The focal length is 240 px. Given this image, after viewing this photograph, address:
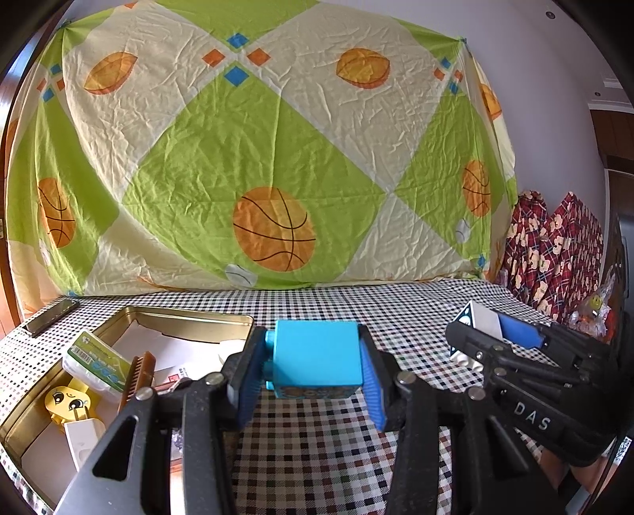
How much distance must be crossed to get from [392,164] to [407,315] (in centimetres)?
30.8

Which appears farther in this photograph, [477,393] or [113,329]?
[113,329]

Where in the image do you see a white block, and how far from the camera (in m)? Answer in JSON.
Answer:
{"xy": [485, 321], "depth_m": 0.140}

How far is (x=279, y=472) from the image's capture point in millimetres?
134

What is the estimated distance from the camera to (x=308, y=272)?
0.48 m

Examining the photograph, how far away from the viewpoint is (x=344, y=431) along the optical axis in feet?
0.58

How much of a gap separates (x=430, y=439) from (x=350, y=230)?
17.59 inches

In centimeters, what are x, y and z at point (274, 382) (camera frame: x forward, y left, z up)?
(8.9, 1.4, -4.5)

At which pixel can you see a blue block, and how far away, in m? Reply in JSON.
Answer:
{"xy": [317, 357], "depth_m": 0.097}

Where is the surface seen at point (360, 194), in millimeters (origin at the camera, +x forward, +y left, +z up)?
(457, -100, 152)

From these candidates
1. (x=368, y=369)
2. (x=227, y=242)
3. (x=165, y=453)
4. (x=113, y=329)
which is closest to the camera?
(x=165, y=453)

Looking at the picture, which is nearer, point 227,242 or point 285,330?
point 285,330

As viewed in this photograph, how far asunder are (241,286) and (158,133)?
1.143 ft

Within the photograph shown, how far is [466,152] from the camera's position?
0.49m

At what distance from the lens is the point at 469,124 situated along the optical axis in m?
0.47

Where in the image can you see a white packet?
(96, 363)

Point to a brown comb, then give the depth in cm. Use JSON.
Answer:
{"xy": [138, 374], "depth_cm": 16.6}

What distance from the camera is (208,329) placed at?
284 mm

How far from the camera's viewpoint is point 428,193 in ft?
1.62

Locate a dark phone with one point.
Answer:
(51, 315)

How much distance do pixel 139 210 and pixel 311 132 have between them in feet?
1.18

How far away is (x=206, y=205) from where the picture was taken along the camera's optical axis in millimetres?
393

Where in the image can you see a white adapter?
(83, 438)
